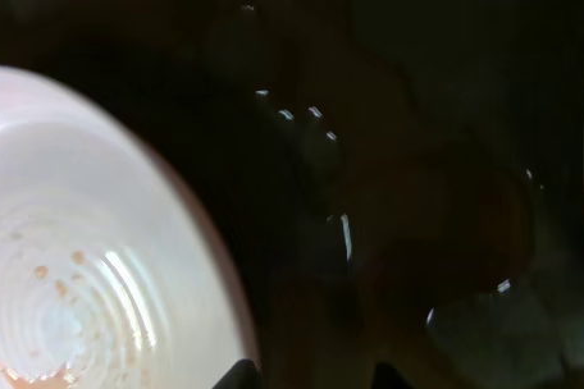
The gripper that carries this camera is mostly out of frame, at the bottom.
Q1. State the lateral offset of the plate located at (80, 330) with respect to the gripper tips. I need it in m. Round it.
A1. Left 0.08 m.

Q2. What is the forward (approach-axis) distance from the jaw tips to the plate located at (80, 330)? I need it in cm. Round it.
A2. 5 cm.

